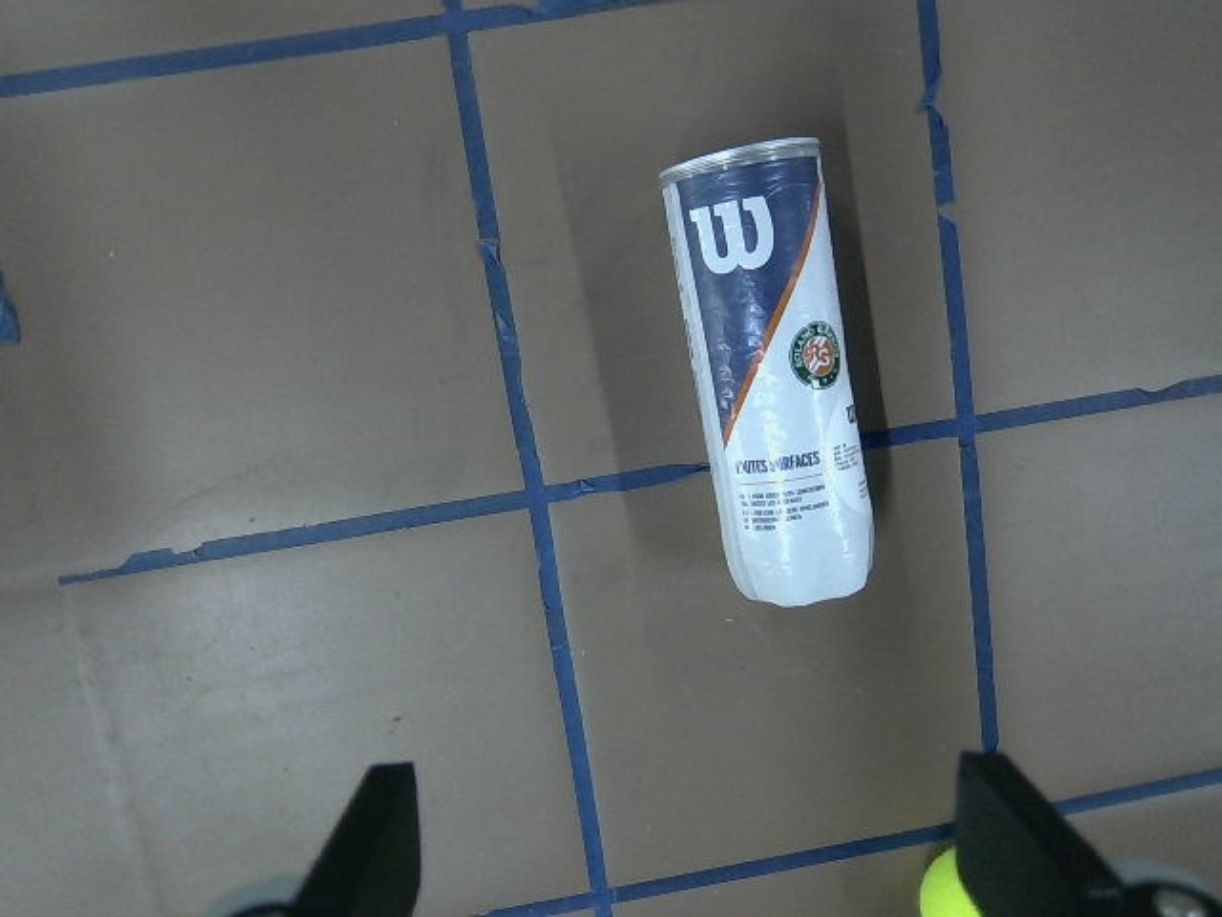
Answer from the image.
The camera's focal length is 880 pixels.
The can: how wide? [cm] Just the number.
7.0
